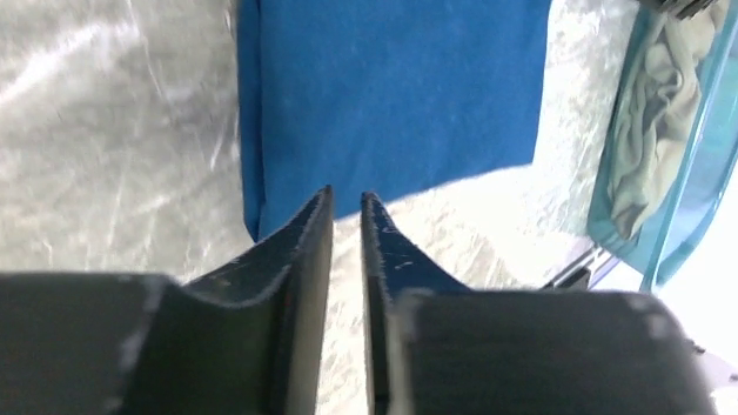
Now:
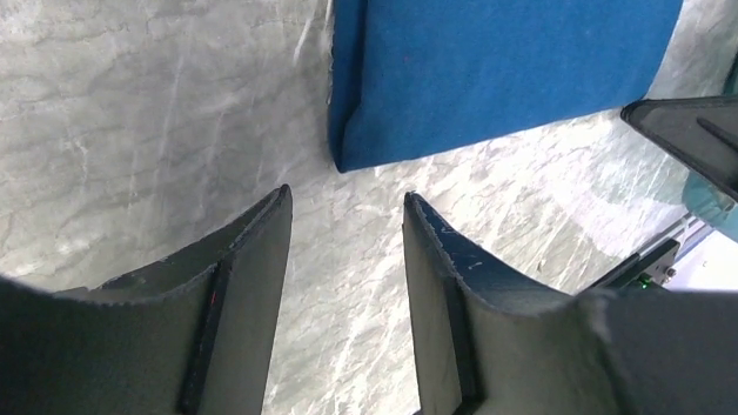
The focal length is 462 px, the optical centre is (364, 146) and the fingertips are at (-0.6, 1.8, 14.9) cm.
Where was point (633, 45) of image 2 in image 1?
[504, 119]
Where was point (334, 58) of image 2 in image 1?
[242, 160]
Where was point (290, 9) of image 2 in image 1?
[206, 132]
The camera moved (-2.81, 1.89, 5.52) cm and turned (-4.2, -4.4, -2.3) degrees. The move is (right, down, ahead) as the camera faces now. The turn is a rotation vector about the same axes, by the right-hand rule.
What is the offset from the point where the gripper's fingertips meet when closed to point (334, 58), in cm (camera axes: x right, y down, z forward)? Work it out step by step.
Same point in image 1: (242, 160)
Lens distortion: small
Corrected for the turn = (242, 160) rotated by (4.2, 4.4, 2.3) degrees = (279, 122)
Parallax in y = 122 - 58 = 64 px
Pixels from centre = 122 - 146 = -24 px
Depth = (focal length * move down - pixels from centre * move ahead) / parallax = (462 * 1.89 - (-24) * 5.52) / 64 = (873.18 - (-132.48)) / 64 = 1005.66 / 64 = 15.7 cm
Right of the camera = (x - centre x) * depth / focal length = (334 - 364) * 15.7 / 462 = -1.0 cm
Down from the camera = (y - centre y) * depth / focal length = (58 - 146) * 15.7 / 462 = -3.0 cm
Offset = (right, down, depth) - fingertips = (-1.0, -3.0, 15.7) - (-0.6, 1.8, 14.9) = (-0.4, -4.8, 0.8) cm
Between the fingers? no
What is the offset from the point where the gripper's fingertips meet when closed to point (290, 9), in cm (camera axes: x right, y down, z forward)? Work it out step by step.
Same point in image 1: (206, 132)
Lens distortion: small
Corrected for the turn = (206, 132) rotated by (4.2, 4.4, 2.3) degrees = (245, 93)
Parallax in y = 93 - 9 = 84 px
Pixels from centre = 93 - 146 = -53 px
Depth = (focal length * move down - pixels from centre * move ahead) / parallax = (462 * 1.89 - (-53) * 5.52) / 84 = (873.18 - (-292.56)) / 84 = 1165.74 / 84 = 13.9 cm
Right of the camera = (x - centre x) * depth / focal length = (290 - 364) * 13.9 / 462 = -2.2 cm
Down from the camera = (y - centre y) * depth / focal length = (9 - 146) * 13.9 / 462 = -4.1 cm
Offset = (right, down, depth) - fingertips = (-2.2, -4.1, 13.9) - (-0.6, 1.8, 14.9) = (-1.6, -5.9, -1.0) cm
Between the fingers? no
